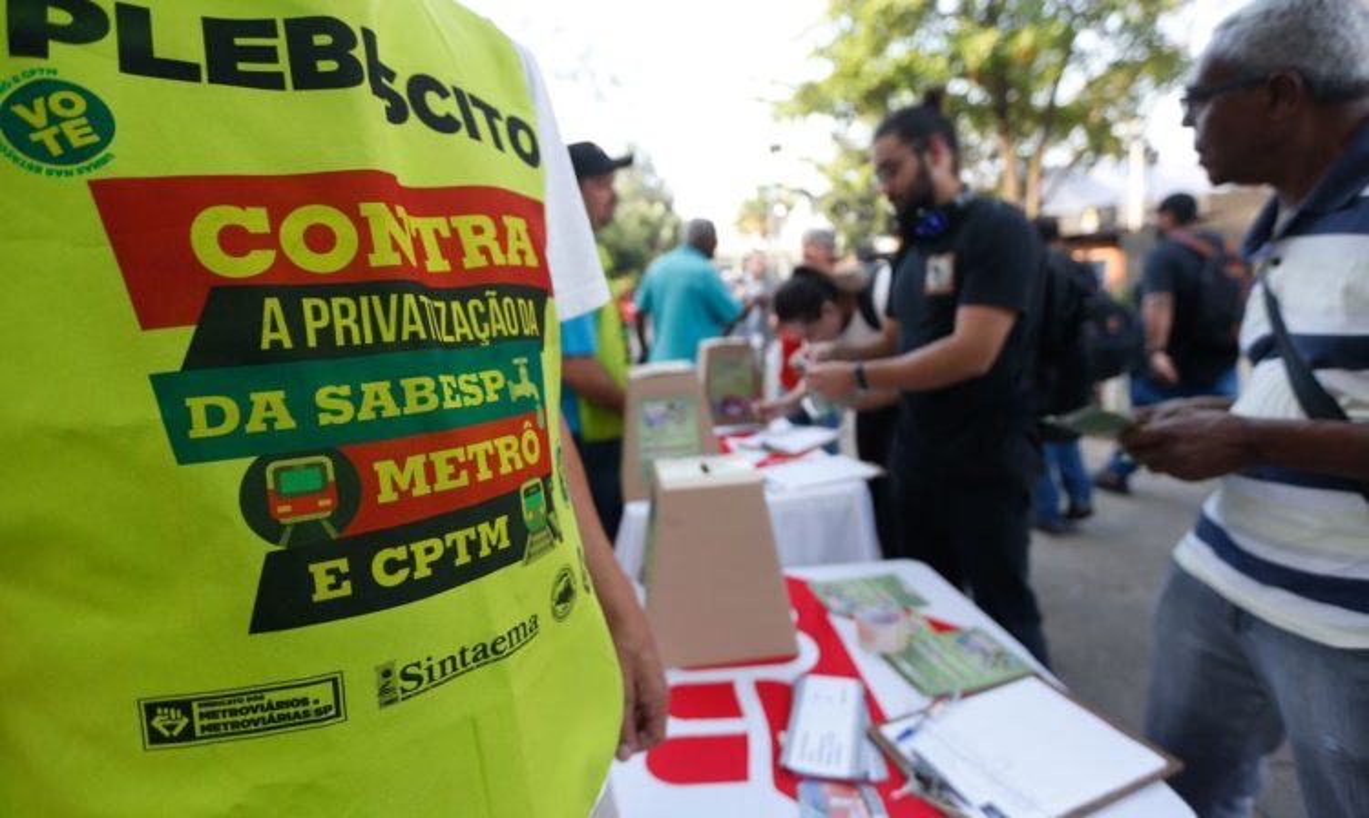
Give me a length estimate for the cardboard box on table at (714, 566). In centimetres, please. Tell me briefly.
Around 35 cm, longest side.

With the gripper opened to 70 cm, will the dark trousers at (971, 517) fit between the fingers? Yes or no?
Yes.

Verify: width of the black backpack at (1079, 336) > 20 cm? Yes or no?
Yes.

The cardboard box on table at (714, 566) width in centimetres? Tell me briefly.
Best guess: 22 cm.

